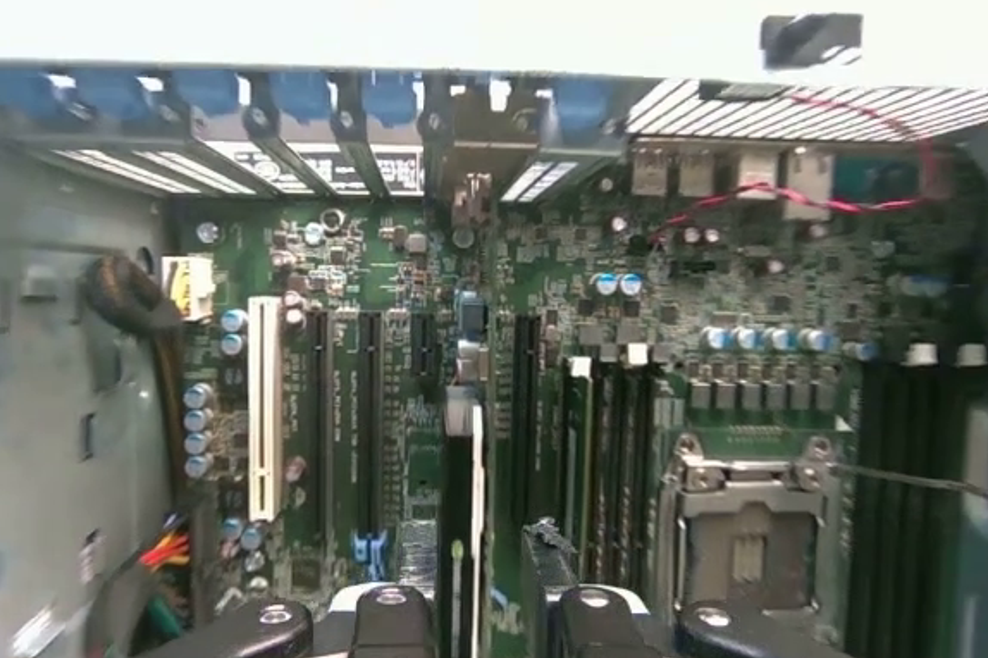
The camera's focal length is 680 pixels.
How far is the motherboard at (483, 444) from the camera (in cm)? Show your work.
Actual span ≈ 31.3 cm
Edges: (186, 472), (957, 400)
Apparent span = √((957 − 186)² + (472 − 400)²) = 774 px
Distance = focal length × actual span / apparent span = 680 × 31.3 / 774 = 27.5 cm
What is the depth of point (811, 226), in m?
0.269
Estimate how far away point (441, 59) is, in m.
0.116
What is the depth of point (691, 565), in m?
0.277
